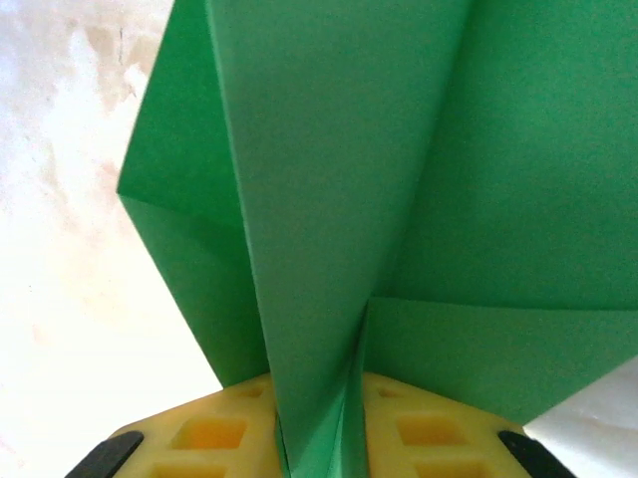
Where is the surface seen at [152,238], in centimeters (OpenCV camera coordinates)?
(-3.1, -0.1, 7.3)

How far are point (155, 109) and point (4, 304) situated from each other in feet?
0.480

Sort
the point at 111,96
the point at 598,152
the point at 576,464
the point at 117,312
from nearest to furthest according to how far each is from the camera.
the point at 598,152 < the point at 576,464 < the point at 111,96 < the point at 117,312

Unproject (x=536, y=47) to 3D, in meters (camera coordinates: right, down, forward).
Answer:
(0.038, -0.035, 0.068)

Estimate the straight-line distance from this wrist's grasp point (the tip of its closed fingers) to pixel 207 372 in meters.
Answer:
0.051

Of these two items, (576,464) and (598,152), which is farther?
(576,464)

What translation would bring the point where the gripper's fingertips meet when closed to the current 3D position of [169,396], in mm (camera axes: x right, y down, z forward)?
(-54, 19, 45)

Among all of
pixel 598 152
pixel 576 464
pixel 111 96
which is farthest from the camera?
pixel 111 96

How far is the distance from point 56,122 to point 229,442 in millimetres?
113

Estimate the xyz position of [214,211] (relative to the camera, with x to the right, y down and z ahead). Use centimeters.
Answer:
(-2.0, -0.6, 7.4)

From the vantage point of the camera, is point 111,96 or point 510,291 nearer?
point 510,291

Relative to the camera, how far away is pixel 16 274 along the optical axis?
0.154m

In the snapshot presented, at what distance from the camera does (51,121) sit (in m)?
0.123

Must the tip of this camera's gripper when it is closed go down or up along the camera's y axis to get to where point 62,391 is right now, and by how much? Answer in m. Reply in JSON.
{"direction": "down", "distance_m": 0.028}

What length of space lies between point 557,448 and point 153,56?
0.457 ft

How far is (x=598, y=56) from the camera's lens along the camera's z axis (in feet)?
0.212

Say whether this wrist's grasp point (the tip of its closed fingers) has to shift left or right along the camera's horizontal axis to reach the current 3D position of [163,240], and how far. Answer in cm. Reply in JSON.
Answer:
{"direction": "left", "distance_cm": 3.0}

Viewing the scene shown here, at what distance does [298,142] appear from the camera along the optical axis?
0.048 metres

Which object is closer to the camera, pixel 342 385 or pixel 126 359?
pixel 342 385

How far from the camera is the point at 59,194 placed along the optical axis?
0.431ft

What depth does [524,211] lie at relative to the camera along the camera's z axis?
2.92 inches

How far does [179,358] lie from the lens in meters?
0.131

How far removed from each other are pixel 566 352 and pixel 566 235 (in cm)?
2.1

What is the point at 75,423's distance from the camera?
167 millimetres

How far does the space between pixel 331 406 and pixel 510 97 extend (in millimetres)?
74

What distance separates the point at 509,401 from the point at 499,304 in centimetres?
1.9

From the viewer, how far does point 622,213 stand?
6.8 centimetres
